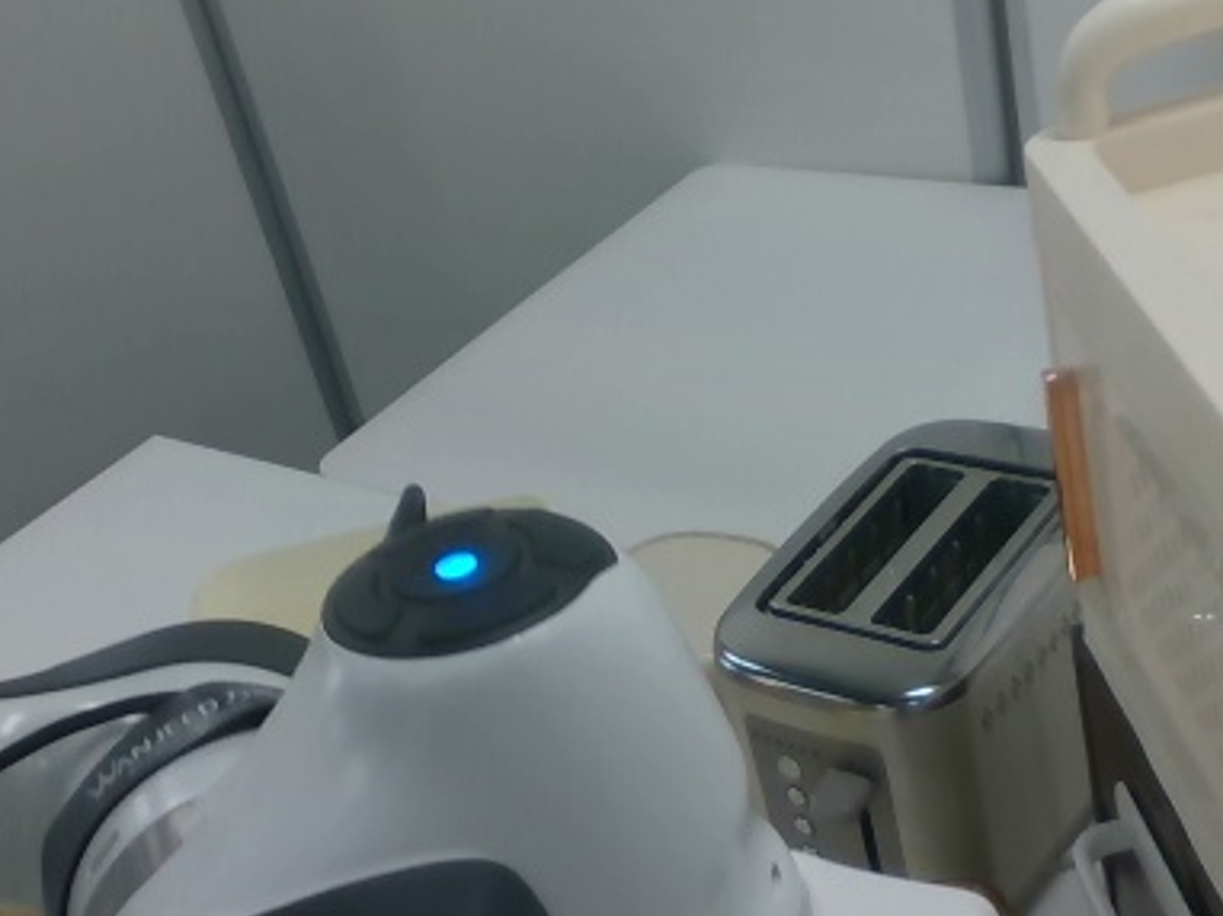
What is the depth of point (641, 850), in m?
0.463
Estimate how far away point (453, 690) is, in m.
0.435
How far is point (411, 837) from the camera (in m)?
0.446
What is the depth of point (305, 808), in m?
0.446
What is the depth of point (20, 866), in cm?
53.6
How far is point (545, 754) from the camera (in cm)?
44.5
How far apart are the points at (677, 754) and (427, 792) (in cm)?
6.1
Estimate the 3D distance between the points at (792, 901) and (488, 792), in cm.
10.7
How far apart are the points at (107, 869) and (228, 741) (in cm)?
4.5
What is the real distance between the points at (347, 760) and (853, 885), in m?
0.162
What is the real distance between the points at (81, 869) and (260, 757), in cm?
6.9
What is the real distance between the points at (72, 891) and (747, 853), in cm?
17.2
